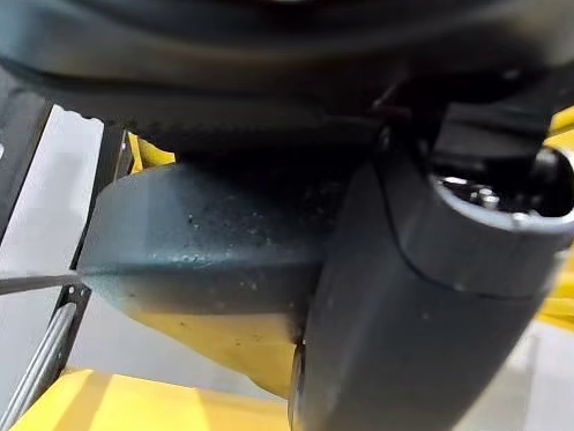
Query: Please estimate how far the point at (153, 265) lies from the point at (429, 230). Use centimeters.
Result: About 6 cm.
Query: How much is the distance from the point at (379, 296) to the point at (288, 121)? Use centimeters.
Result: About 4 cm.
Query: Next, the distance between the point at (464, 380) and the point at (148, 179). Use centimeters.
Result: About 8 cm.
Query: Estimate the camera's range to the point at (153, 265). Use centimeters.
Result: About 8 cm.
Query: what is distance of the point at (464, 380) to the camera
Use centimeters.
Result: About 7 cm.
